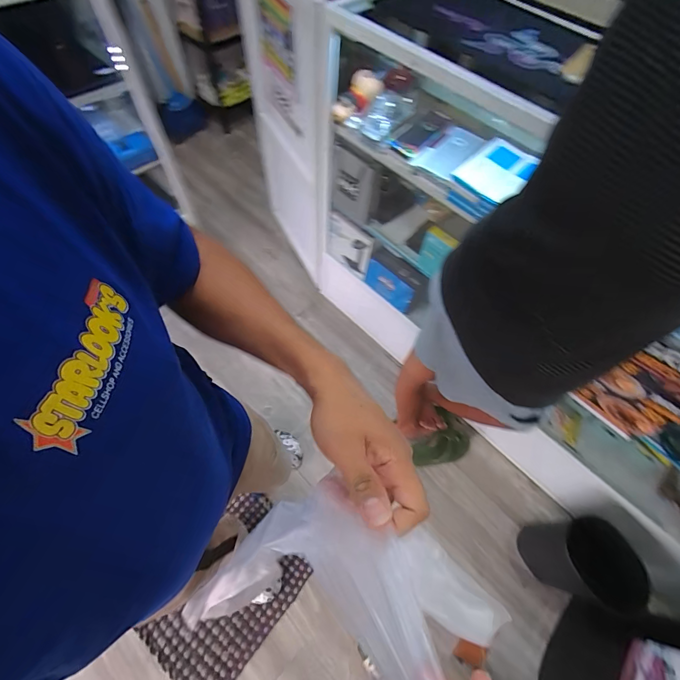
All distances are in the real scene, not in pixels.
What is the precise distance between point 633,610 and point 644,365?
2.047ft

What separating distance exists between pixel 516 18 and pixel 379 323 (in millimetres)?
1185

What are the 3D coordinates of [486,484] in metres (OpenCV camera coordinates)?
(0.547, 0.539, 1.288)

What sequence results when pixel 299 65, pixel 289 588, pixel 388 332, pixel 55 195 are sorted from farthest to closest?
pixel 388 332 > pixel 289 588 > pixel 299 65 > pixel 55 195

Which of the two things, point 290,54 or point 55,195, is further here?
point 290,54

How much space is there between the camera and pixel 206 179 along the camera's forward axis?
193.3 cm

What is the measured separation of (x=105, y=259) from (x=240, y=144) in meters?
2.15

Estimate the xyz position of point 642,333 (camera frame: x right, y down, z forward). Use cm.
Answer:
(38.4, -0.9, 43.8)

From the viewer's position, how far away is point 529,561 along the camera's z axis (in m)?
1.14

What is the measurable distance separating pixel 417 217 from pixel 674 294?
82.2 centimetres

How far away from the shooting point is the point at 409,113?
2.844 feet

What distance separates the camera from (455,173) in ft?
2.62

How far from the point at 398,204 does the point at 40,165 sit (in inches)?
45.60

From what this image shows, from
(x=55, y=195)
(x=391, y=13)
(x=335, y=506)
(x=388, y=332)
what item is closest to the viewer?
(x=55, y=195)

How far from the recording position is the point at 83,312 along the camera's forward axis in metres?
0.18

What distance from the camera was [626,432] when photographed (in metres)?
0.85

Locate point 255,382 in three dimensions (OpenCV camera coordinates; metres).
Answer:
(-0.348, 0.175, 1.418)

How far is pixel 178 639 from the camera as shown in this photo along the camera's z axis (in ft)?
3.41

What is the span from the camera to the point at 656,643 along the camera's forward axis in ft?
2.55

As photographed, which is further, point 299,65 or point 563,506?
point 563,506

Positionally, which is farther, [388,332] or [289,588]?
[388,332]

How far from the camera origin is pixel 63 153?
0.18 metres

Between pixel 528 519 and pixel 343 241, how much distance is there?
1.19 m
